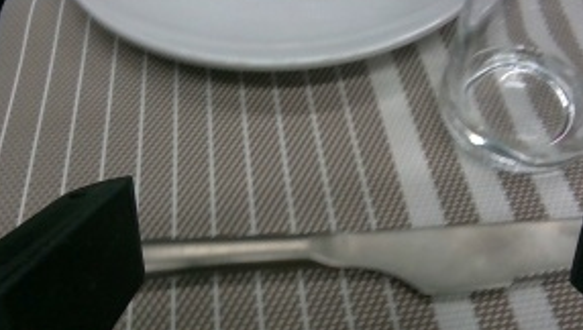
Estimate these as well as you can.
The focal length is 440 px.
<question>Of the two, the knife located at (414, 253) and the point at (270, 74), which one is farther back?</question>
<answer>Of the knife located at (414, 253) and the point at (270, 74), the more remote from the camera is the point at (270, 74).</answer>
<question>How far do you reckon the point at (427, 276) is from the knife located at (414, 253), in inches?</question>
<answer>The actual distance between the point at (427, 276) and the knife located at (414, 253) is close to 0.3 in.</answer>
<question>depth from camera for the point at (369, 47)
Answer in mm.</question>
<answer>From the lens, the point at (369, 47) is about 156 mm away.</answer>
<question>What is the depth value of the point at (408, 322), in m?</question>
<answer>The z-distance from the camera to the point at (408, 322) is 0.124 m.</answer>
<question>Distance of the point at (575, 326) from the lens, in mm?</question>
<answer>Relative to the camera, the point at (575, 326) sits at a depth of 121 mm.</answer>
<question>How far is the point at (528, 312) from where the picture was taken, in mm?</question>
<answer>Relative to the camera, the point at (528, 312) sits at a depth of 124 mm.</answer>
